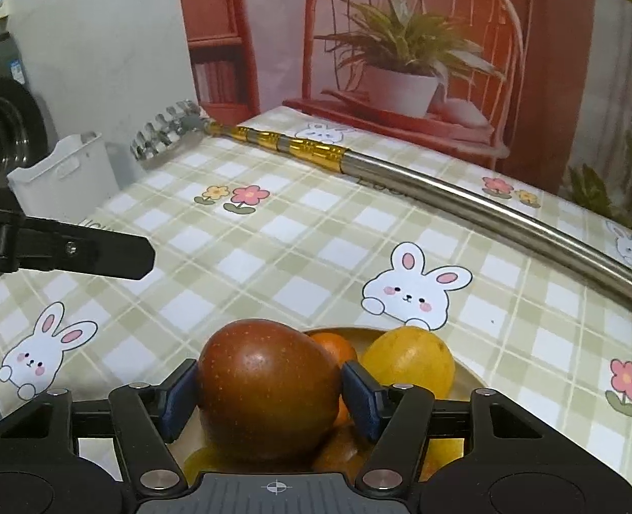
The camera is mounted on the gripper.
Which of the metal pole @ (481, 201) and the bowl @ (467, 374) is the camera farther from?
The metal pole
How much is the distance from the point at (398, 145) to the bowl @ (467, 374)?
About 38.3cm
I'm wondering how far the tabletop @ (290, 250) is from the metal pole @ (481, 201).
About 19.5cm
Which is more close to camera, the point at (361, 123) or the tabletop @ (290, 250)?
The tabletop @ (290, 250)
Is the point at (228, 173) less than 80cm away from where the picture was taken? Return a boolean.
True
